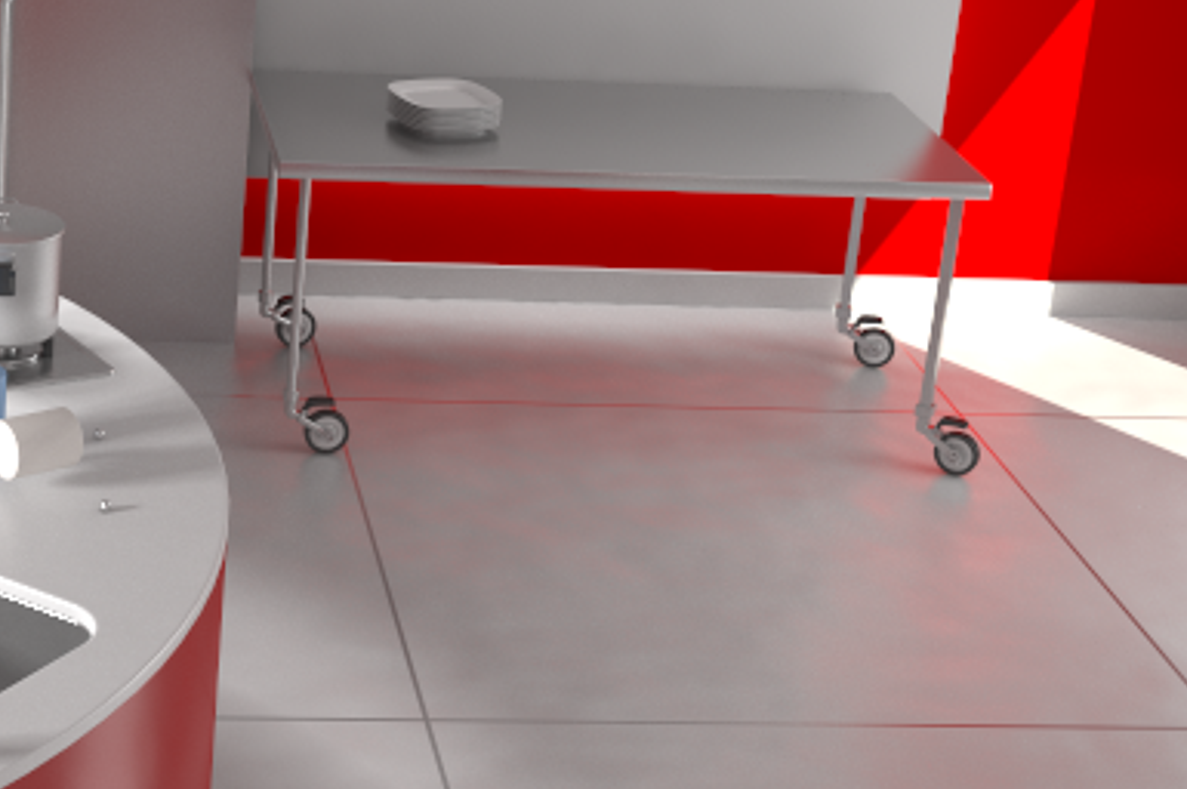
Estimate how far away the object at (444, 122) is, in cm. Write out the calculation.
Opposite edges: (389, 126), (500, 122)
Physical size ≈ 24.7 cm
Apparent size = √((500 - 389)² + (126 - 122)²) = 111 px
Focal length ≈ 2730 px
Distance from the camera = focal length · physical size / apparent size = 2730 · 24.7 / 111 = 607.5 cm
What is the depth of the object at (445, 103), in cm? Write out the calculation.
Opposite edges: (389, 98), (501, 101)
Physical size ≈ 24.9 cm
Apparent size = √((501 - 389)² + (101 - 98)²) = 112 px
Distance from the camera = focal length · physical size / apparent size = 2730 · 24.9 / 112 = 606.9 cm
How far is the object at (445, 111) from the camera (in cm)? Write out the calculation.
Opposite edges: (389, 107), (502, 111)
Physical size ≈ 25.1 cm
Apparent size = √((502 - 389)² + (111 - 107)²) = 113 px
Distance from the camera = focal length · physical size / apparent size = 2730 · 25.1 / 113 = 606.4 cm
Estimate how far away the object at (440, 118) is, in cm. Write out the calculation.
Opposite edges: (390, 123), (500, 117)
Physical size ≈ 24.3 cm
Apparent size = √((500 - 390)² + (123 - 117)²) = 110 px
Distance from the camera = focal length · physical size / apparent size = 2730 · 24.3 / 110 = 603.1 cm
